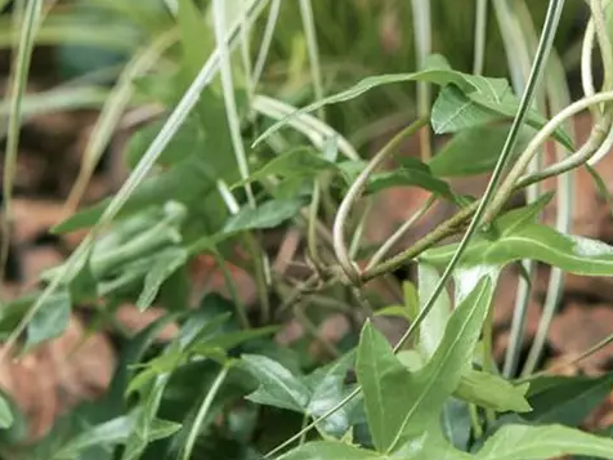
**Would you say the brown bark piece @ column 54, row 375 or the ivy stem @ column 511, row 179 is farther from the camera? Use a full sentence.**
Comparing how far the brown bark piece @ column 54, row 375 and the ivy stem @ column 511, row 179 are from the camera, the farther is the brown bark piece.

